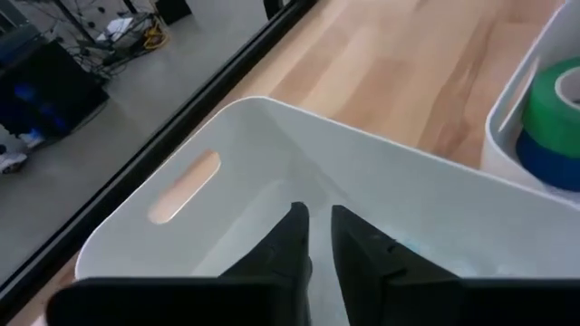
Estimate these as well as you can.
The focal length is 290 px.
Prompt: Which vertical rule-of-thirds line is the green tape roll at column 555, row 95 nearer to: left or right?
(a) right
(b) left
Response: (a) right

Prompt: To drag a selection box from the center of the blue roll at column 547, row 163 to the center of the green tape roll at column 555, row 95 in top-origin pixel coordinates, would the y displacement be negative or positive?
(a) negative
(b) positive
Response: (a) negative

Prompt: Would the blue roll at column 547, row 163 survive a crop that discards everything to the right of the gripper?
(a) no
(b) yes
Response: (a) no

